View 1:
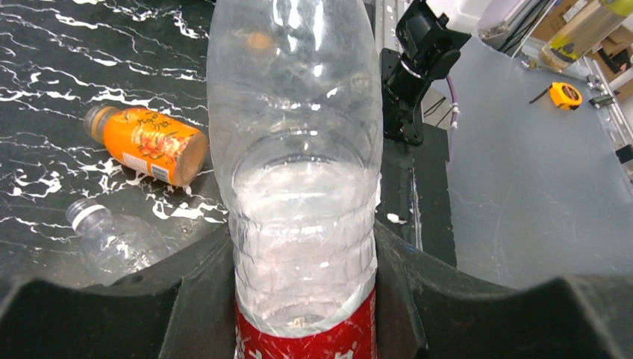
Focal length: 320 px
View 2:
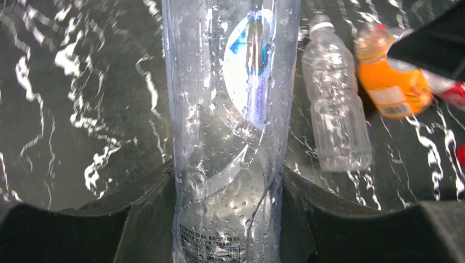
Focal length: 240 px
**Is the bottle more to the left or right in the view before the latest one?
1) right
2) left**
2

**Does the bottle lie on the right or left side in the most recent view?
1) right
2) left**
1

